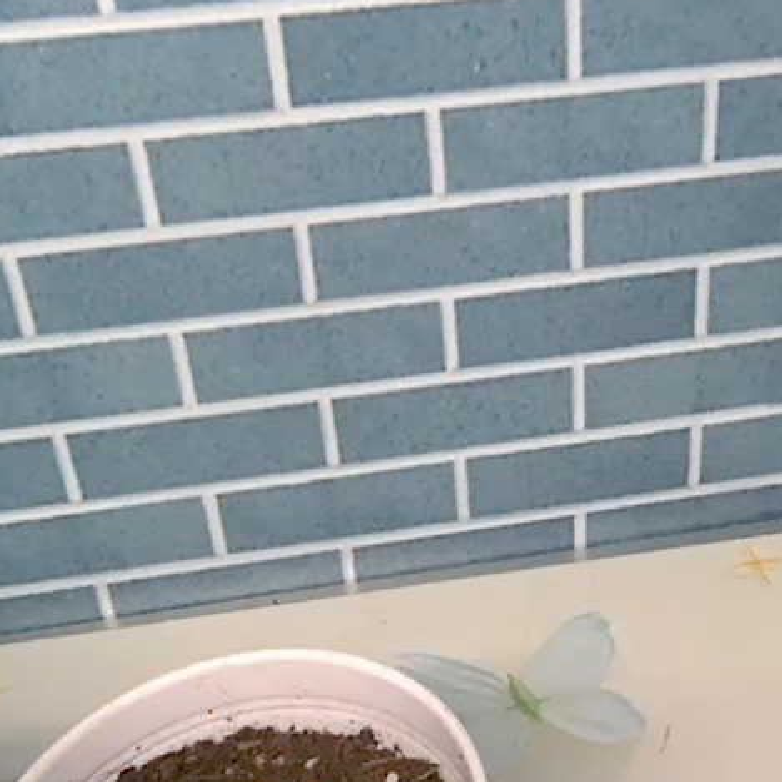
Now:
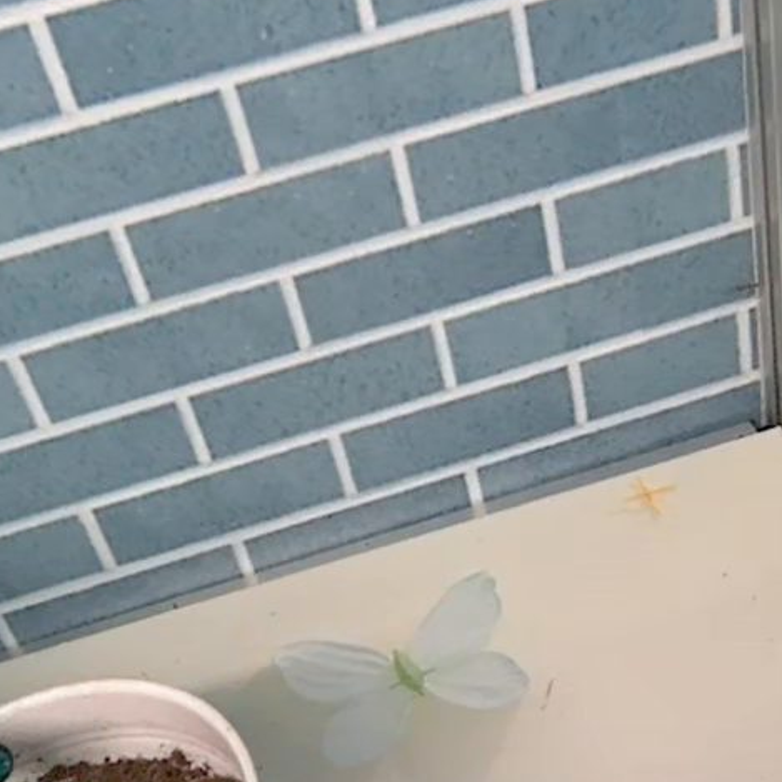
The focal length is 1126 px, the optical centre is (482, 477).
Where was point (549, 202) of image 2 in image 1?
[705, 268]
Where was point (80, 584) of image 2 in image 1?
[188, 565]
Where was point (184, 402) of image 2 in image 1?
[326, 403]
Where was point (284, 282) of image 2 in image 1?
[444, 303]
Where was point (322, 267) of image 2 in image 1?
[483, 295]
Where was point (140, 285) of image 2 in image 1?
[310, 284]
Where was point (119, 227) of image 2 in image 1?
[303, 225]
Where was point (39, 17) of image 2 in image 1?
[274, 15]
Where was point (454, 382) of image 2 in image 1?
[582, 425]
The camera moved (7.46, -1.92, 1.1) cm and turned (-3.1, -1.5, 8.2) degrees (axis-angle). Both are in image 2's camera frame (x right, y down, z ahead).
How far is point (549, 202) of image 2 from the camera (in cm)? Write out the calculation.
Match in image 1: (705, 268)
Lens distortion: small, but non-square pixels can throw off triangulation
Estimated depth ~ 52.6 cm
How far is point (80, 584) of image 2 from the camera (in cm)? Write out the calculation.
Match in image 1: (188, 565)
Lens distortion: small
Corrected for the turn = (188, 565) rotated by (3.1, 1.5, -8.2) degrees = (231, 542)
Parallax in x = 231 - 80 = 151 px
Pixels from centre = 231 - 482 = -251 px
Depth = (focal length * move right - pixels from centre * move ahead) / parallax = (1126 * 7.46 - (-251) * 1.1) / 151 = (8399.96 - (-276.1)) / 151 = 8676.06 / 151 = 57.5 cm
